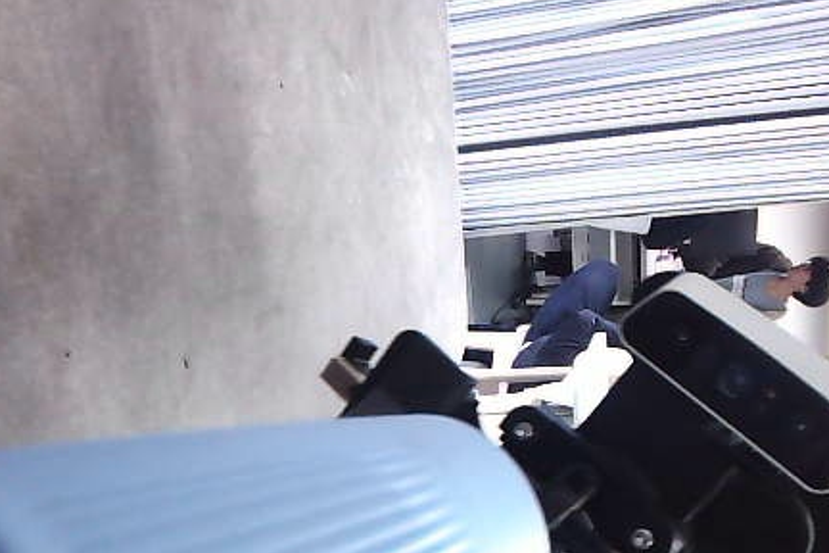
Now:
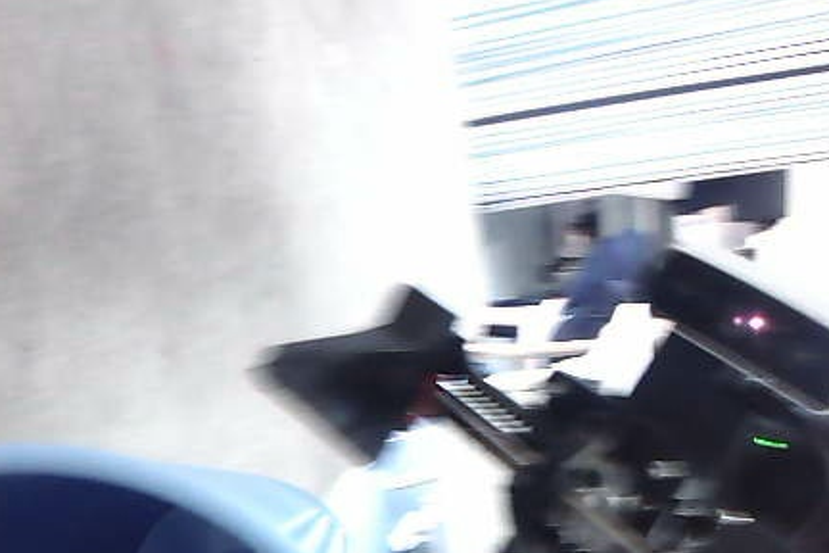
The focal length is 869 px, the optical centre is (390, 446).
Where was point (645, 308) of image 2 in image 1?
moved
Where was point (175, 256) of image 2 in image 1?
[199, 270]
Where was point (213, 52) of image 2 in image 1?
[242, 77]
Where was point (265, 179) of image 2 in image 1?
[282, 199]
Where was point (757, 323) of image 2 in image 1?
moved
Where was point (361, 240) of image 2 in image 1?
[365, 261]
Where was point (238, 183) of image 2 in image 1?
[258, 202]
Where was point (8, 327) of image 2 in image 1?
[49, 332]
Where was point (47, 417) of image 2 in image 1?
[78, 420]
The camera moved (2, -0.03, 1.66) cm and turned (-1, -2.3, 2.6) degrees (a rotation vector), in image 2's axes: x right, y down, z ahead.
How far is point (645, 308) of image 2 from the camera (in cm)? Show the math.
In image 1: it moved, so can't triangulate
Depth ≈ 24.9 cm
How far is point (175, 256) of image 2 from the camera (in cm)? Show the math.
In image 1: (199, 270)
Lens distortion: small
Corrected for the turn = (199, 270) rotated by (1, 2.3, -2.6) degrees = (227, 264)
Disparity in x = 227 - 175 = 52 px
Pixels from centre = 227 - 390 = -163 px
Depth = (focal length × move right - pixels from centre × move ahead) / disparity = (869 × 2 - (-163) × 1.66) / 52 = (1738 - (-270.58)) / 52 = 2008.58 / 52 = 38.6 cm
